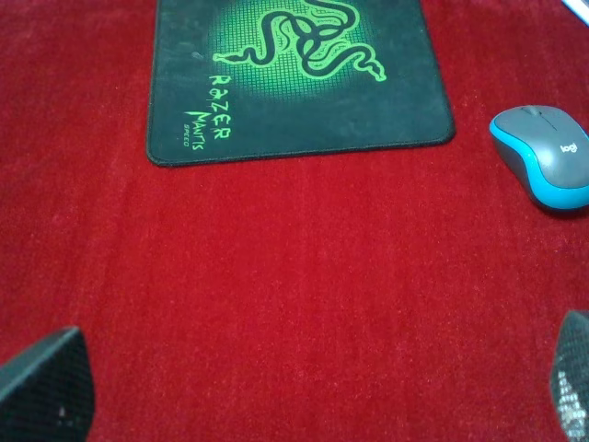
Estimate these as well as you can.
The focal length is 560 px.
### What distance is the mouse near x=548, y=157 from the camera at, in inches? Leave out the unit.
15.0

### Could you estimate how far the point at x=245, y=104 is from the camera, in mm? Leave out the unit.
464

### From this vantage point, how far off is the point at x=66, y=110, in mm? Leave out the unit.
472

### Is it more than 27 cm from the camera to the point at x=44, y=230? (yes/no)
yes

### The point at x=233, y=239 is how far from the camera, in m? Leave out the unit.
0.399

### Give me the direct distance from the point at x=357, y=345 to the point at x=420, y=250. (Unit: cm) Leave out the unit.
8.2

